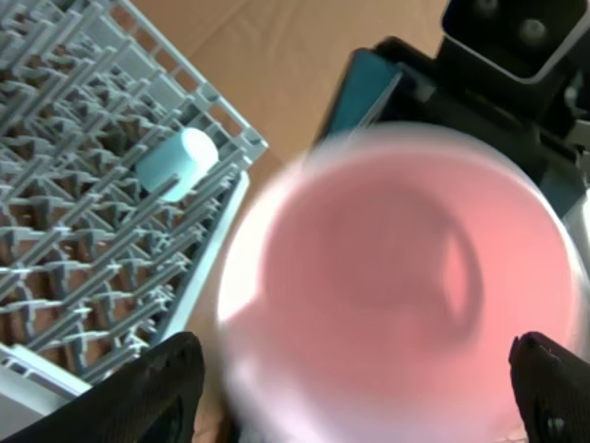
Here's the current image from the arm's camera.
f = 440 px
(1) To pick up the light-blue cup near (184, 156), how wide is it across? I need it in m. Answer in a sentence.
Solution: The estimated width of the light-blue cup near (184, 156) is 0.065 metres.
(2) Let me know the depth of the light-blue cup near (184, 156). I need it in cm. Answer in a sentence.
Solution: The camera sees the light-blue cup near (184, 156) at a depth of 54.7 centimetres.
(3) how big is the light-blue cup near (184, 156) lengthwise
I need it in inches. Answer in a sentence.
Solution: A ruler laid along the light-blue cup near (184, 156) would read about 4.1 inches.
